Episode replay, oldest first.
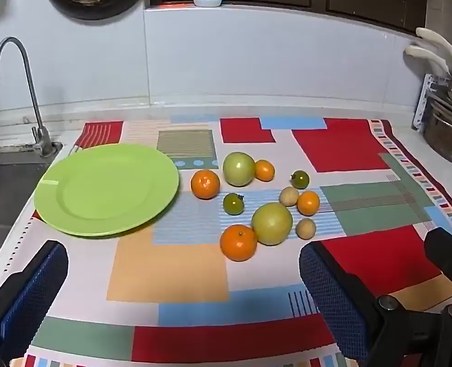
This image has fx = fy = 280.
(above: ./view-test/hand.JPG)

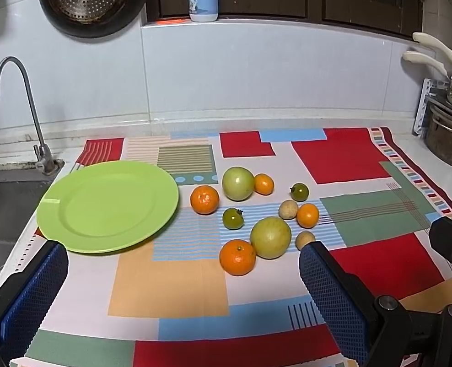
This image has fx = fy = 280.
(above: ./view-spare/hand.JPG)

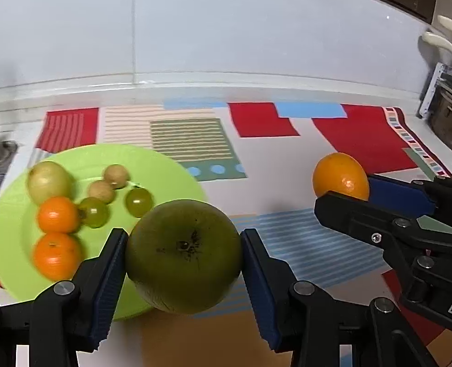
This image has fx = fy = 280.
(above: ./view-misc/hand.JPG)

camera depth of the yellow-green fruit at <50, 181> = 9 in
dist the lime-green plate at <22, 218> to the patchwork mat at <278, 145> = 14 in
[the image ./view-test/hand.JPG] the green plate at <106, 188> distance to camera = 16 in
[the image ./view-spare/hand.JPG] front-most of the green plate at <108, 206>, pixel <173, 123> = the green plate at <108, 206>
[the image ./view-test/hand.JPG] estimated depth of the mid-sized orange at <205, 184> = 15 in
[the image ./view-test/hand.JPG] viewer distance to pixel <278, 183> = 18 in
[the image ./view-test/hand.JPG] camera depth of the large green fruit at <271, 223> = 13 in
